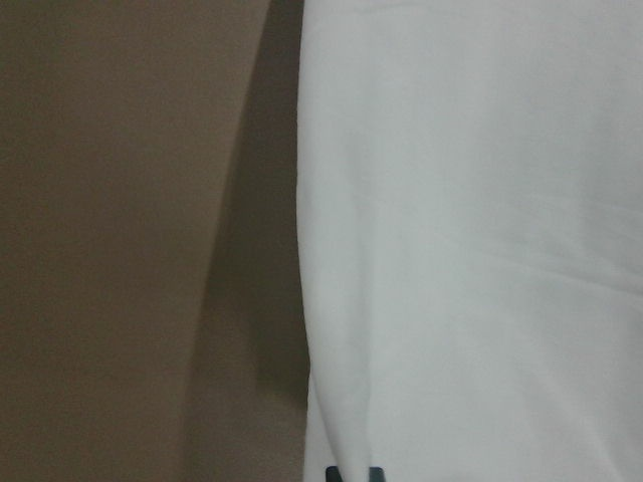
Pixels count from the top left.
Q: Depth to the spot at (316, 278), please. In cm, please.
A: 18.4 centimeters
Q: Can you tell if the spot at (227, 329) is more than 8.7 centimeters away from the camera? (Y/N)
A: Y
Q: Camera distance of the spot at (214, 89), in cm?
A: 19.2 centimeters
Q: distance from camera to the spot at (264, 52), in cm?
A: 19.6 centimeters
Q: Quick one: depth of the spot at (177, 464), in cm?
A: 18.9 centimeters
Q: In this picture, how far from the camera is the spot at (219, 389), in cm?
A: 19.3 centimeters
